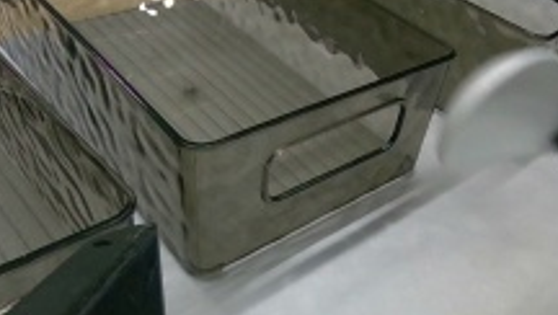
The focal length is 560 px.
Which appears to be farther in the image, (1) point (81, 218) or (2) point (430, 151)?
(2) point (430, 151)

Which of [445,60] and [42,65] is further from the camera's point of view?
[42,65]

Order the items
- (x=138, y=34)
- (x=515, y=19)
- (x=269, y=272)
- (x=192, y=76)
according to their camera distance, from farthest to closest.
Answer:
(x=515, y=19) > (x=138, y=34) > (x=192, y=76) > (x=269, y=272)

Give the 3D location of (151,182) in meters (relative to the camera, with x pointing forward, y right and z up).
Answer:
(0.248, -0.054, -0.011)

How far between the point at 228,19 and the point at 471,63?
7.48 inches

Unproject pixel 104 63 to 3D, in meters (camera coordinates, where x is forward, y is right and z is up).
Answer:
(0.243, -0.071, 0.038)

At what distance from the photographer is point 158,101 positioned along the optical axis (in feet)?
1.157

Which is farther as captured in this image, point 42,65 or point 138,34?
point 138,34

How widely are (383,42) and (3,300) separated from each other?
233 millimetres

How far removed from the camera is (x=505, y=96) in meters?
0.158

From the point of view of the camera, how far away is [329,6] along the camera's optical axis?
346mm

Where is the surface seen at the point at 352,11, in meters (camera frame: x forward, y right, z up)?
(0.331, 0.043, 0.084)

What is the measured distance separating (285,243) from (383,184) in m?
0.071

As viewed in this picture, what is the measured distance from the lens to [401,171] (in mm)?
314

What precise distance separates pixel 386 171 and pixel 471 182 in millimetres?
58

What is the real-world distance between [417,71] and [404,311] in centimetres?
11.1

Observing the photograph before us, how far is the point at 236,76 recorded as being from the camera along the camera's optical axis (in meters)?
0.382

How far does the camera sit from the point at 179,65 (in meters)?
0.387

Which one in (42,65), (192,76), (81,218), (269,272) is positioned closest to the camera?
(81,218)

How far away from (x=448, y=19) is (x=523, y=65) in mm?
202

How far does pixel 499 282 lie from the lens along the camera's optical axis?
26.3cm

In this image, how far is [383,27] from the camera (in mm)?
315

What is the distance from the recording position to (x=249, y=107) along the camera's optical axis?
0.356 meters
